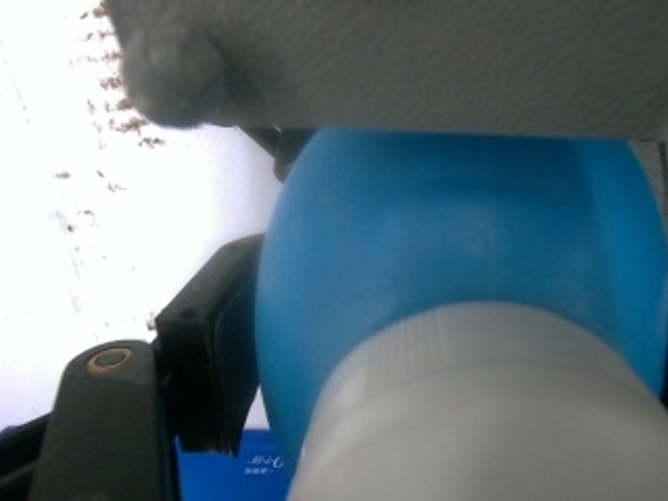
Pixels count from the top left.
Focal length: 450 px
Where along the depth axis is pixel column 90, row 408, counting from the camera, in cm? about 7.4 centimeters
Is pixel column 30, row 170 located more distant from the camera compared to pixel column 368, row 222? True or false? true
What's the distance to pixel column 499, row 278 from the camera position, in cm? about 7.6 centimeters
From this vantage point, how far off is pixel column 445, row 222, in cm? about 7.2 centimeters
